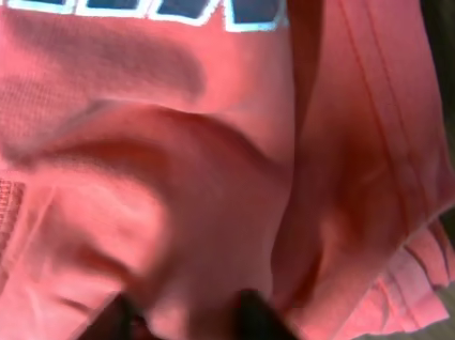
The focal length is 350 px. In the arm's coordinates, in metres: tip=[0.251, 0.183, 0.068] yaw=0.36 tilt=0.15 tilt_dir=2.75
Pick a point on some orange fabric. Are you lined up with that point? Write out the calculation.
Orange fabric: at (169, 160)
Where the gripper would land: (185, 318)
Error right in the image ≈ -0.003 m
Error up in the image ≈ 0.045 m
Image right, in the arm's axes = (cos(yaw), sin(yaw)) = (cos(0.36), sin(0.36)) = (0.936, 0.352)
Image up, in the arm's axes = (-sin(yaw), cos(yaw)) = (-0.352, 0.936)
Move = error right × image right + error up × image up = -0.003 × (0.936, 0.352) + 0.045 × (-0.352, 0.936) = (-0.019, 0.041) m
New position = tip + move = (0.251, 0.183) + (-0.019, 0.041) = (0.232, 0.224) m
Distance to move = √((-0.019)² + 0.041²) = 0.045 m
Lined up (within 0.02 m)? 0.045 ≥ 0.02, so no
